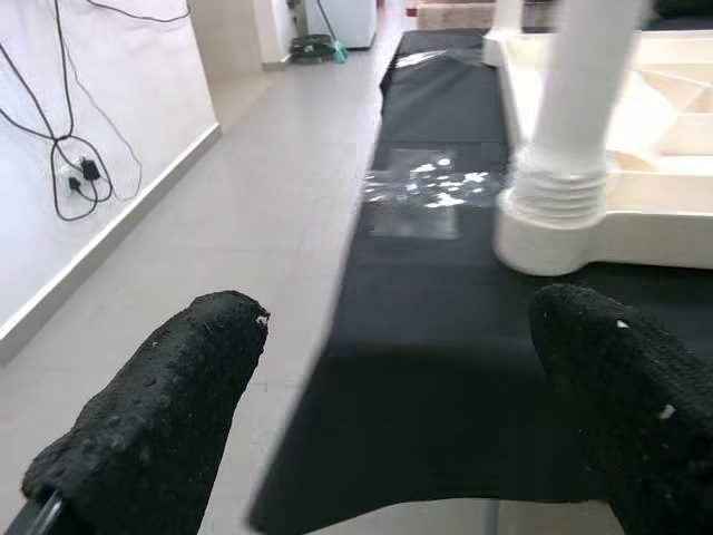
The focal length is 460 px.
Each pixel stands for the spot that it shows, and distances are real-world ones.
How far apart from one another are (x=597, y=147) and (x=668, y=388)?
21.2 cm

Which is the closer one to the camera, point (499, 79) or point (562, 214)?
point (562, 214)

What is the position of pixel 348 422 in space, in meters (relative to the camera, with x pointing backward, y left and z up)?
(-0.267, 0.007, -0.092)

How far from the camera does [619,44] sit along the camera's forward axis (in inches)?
8.14

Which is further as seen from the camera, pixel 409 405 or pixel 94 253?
pixel 94 253

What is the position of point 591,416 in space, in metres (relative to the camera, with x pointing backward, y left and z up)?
(-0.078, -0.040, -0.026)

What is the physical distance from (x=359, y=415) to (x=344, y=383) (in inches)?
0.96

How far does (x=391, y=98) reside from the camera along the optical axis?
57.9 cm

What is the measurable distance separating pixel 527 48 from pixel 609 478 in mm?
639

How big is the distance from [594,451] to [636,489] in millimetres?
11

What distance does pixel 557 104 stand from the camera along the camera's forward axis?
0.766ft

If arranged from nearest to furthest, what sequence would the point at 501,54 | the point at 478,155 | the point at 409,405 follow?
the point at 409,405 < the point at 478,155 < the point at 501,54

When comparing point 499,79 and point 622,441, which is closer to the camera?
point 622,441

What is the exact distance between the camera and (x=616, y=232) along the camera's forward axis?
273 millimetres

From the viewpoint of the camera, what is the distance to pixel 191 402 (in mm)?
69

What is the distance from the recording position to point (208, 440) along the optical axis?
0.248 ft

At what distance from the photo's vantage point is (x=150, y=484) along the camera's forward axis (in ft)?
0.198

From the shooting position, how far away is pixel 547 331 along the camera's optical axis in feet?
0.312

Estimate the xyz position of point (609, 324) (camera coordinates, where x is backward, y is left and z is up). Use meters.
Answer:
(-0.076, -0.042, -0.010)

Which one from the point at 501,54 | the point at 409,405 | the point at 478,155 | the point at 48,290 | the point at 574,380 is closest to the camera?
the point at 574,380

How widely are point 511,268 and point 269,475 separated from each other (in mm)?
206

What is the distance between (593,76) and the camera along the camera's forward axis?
0.217m
